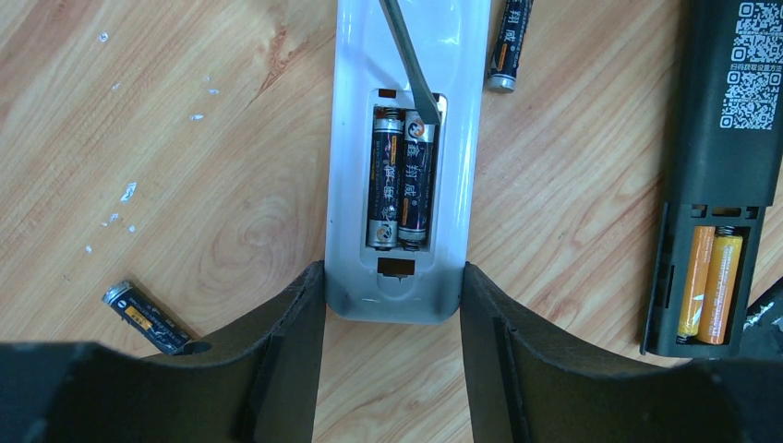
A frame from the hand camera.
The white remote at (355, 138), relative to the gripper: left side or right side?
left

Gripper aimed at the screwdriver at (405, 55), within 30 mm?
No.

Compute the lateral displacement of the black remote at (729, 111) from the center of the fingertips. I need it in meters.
right 0.114

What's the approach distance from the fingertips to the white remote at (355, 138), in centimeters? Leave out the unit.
2.1

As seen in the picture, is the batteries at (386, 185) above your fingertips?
Yes.

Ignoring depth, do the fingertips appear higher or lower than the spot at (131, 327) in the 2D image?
Higher.

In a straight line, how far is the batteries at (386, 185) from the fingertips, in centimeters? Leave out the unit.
3.7

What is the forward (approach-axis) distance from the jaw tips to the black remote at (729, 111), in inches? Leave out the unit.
1.4

